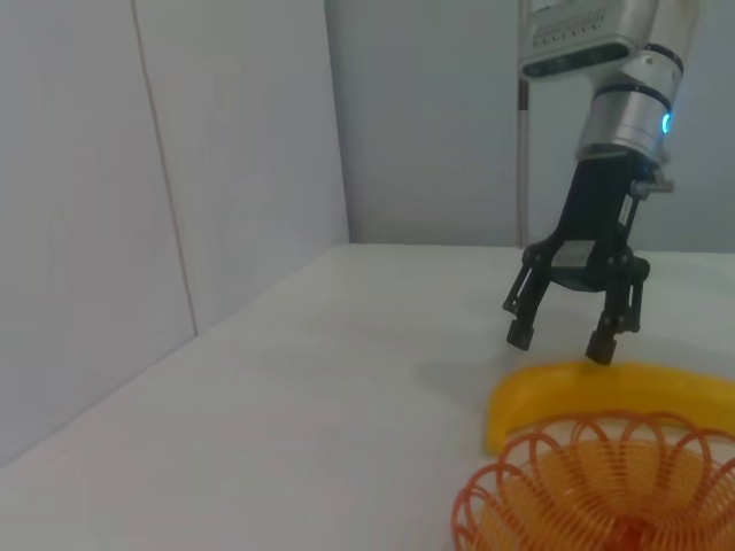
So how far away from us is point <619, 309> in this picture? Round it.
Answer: 46 cm
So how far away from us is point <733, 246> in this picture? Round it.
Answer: 79 cm
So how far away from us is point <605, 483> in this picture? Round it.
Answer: 38 cm
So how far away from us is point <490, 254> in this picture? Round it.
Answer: 84 cm
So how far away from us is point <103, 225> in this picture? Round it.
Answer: 56 cm
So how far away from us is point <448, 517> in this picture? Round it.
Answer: 39 cm
